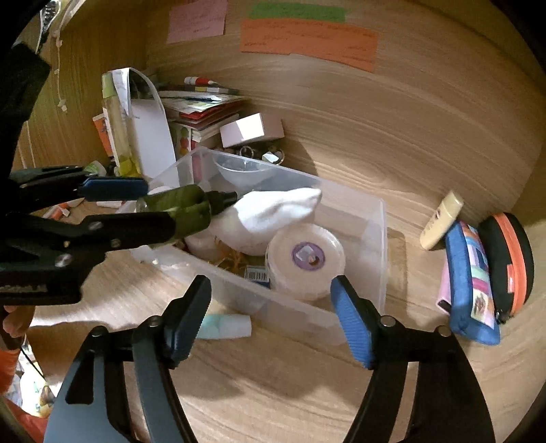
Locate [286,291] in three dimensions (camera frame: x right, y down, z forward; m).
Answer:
(0.012, 0.049, 0.153)

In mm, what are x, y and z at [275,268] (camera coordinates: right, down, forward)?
(4, 32, 158)

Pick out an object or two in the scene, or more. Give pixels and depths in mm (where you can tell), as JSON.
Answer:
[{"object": "pale blue tube", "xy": [225, 327], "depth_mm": 170}, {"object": "clear bowl", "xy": [239, 170]}, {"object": "white box", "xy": [251, 130], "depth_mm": 258}, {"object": "paper bag", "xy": [148, 136], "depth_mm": 271}, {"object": "blue pouch", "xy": [469, 276]}, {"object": "purple label", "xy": [307, 262], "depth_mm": 164}]

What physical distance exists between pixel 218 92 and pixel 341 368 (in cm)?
37.9

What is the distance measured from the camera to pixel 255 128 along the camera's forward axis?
0.837 ft

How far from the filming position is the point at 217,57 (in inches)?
10.34

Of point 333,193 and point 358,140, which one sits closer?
point 333,193

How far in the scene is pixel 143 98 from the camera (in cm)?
21.9

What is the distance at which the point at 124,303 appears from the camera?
0.181 metres

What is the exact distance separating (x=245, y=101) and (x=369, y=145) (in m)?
0.209

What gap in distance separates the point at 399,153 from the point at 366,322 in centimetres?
27.1

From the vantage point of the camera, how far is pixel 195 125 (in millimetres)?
244

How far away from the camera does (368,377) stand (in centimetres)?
14.7

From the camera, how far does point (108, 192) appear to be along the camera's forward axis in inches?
4.68

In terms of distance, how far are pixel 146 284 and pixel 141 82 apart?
25.5 cm

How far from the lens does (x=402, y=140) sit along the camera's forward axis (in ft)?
0.770

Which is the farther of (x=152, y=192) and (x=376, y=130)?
(x=376, y=130)

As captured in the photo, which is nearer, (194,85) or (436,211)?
(436,211)
